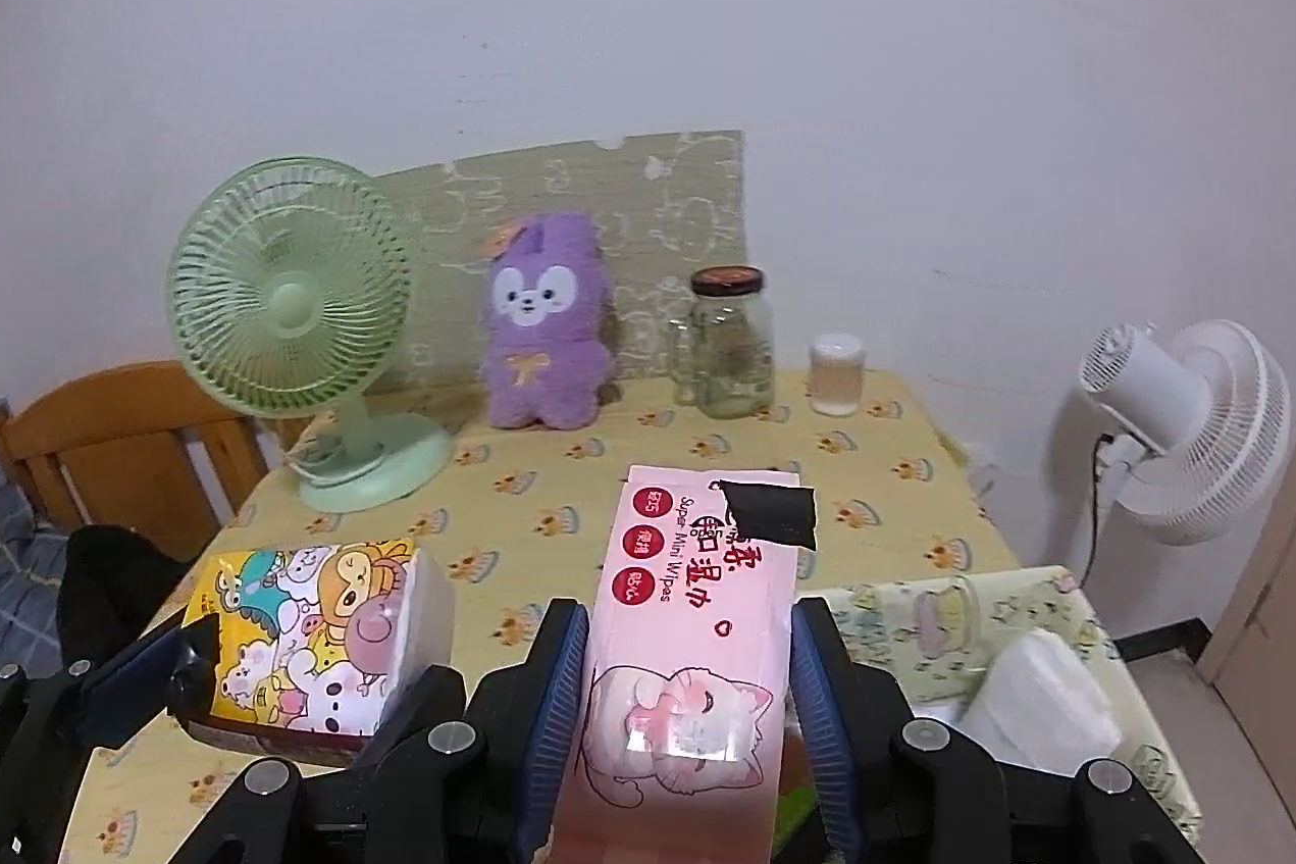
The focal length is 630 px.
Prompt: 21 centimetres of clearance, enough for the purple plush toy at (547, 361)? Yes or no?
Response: Yes.

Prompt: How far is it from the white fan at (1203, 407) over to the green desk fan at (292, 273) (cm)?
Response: Approx. 92.0 centimetres.

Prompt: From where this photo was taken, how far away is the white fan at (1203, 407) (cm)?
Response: Approx. 55.0 centimetres.

